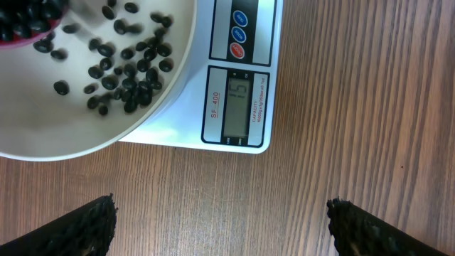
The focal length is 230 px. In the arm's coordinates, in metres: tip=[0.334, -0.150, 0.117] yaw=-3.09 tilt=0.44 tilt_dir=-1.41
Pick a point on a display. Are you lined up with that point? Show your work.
Display: pixel (236, 116)
Spot straight below the gripper: (234, 162)
Gap right in the picture ≈ 0.002 m
Gap up in the picture ≈ 0.044 m
Picture right, in the arm's axes = (cos(yaw), sin(yaw)) = (cos(-3.09), sin(-3.09)) = (-0.999, -0.052)
Picture up, in the arm's axes = (-sin(yaw), cos(yaw)) = (0.052, -0.999)
Move = gap right × picture right + gap up × picture up = 0.002 × (-0.999, -0.052) + 0.044 × (0.052, -0.999) = (0.000, -0.044) m
Target = tip + move = (0.334, -0.150) + (0.000, -0.044) = (0.334, -0.194) m
Length of the move = √(0.000² + (-0.044)²) = 0.044 m
Lined up (within 0.02 m)? 0.044 ≥ 0.02, so no
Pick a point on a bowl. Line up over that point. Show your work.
Bowl: pixel (52, 131)
Spot straight below the gripper: (234, 162)
Gap right in the picture ≈ -0.128 m
Gap up in the picture ≈ 0.031 m
Picture right, in the arm's axes = (cos(yaw), sin(yaw)) = (cos(-3.09), sin(-3.09)) = (-0.999, -0.052)
Picture up, in the arm's axes = (-sin(yaw), cos(yaw)) = (0.052, -0.999)
Move = gap right × picture right + gap up × picture up = -0.128 × (-0.999, -0.052) + 0.031 × (0.052, -0.999) = (0.129, -0.024) m
Target = tip + move = (0.334, -0.150) + (0.129, -0.024) = (0.463, -0.174) m
Length of the move = √(0.129² + (-0.024)²) = 0.131 m
Lined up before moving (within 0.02 m)? 0.131 ≥ 0.02, so no
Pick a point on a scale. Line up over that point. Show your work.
Scale: pixel (217, 118)
Spot straight below the gripper: (234, 162)
Gap right in the picture ≈ -0.015 m
Gap up in the picture ≈ 0.042 m
Picture right, in the arm's axes = (cos(yaw), sin(yaw)) = (cos(-3.09), sin(-3.09)) = (-0.999, -0.052)
Picture up, in the arm's axes = (-sin(yaw), cos(yaw)) = (0.052, -0.999)
Move = gap right × picture right + gap up × picture up = -0.015 × (-0.999, -0.052) + 0.042 × (0.052, -0.999) = (0.017, -0.041) m
Target = tip + move = (0.334, -0.150) + (0.017, -0.041) = (0.351, -0.191) m
Length of the move = √(0.017² + (-0.041)²) = 0.044 m
Lined up before moving (within 0.02 m)? 0.044 ≥ 0.02, so no
